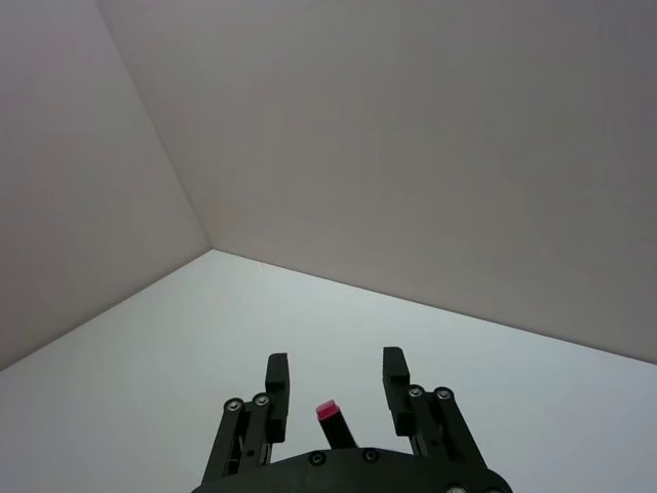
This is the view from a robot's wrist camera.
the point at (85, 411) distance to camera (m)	0.551
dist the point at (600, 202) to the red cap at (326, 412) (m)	0.274
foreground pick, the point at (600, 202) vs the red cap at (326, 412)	red cap at (326, 412)
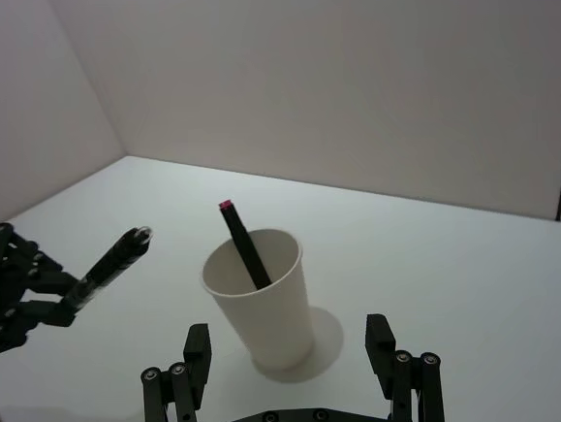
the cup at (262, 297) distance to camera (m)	0.290
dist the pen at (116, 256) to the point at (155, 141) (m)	0.791
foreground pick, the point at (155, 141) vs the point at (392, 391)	point at (392, 391)
